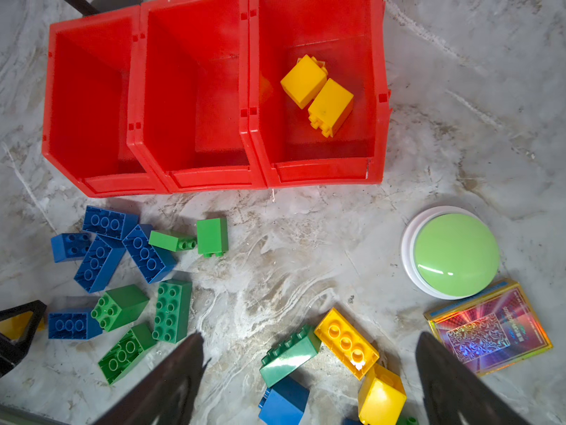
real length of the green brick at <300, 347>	6.7 cm
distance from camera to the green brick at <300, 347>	24.1 cm
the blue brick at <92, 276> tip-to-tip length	7.2 cm
